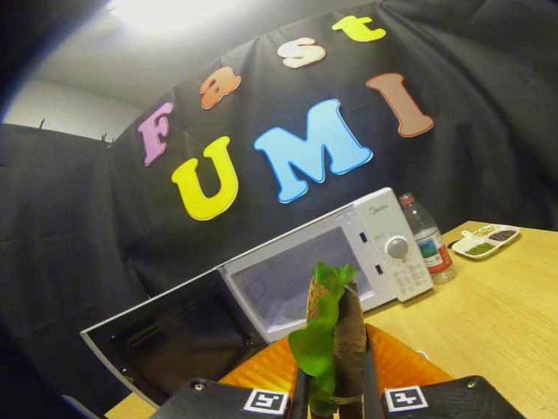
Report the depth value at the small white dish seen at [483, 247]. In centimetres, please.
Maybe 37.1 cm.
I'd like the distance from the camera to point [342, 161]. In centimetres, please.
Roughly 73.4 cm.
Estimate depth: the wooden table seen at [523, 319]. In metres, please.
I'd say 0.148 m.
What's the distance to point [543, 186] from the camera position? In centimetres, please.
42.4 cm, roughly.
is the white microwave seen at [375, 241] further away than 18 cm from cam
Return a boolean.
True
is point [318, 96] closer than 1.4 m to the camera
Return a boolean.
True
